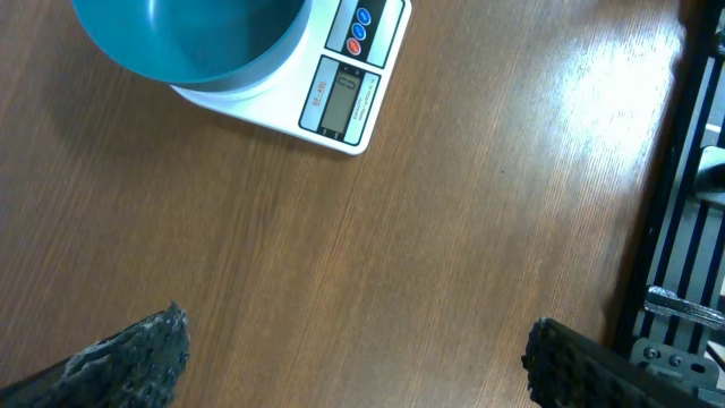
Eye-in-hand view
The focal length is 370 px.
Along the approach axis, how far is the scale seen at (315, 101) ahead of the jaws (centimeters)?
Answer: 25.5
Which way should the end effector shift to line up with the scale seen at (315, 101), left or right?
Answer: left
